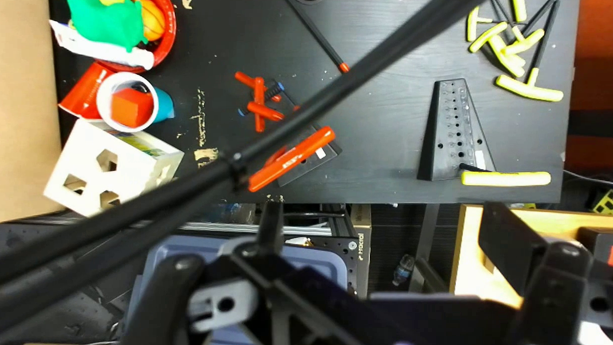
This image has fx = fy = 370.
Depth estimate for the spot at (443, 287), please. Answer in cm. 123 centimetres
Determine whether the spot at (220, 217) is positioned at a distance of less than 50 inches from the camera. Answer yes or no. yes
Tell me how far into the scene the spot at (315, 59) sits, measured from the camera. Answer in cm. 72 centimetres
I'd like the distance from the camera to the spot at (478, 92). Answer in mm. 725 millimetres
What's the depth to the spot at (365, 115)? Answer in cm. 73 centimetres
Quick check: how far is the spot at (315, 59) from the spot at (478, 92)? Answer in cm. 33 centimetres
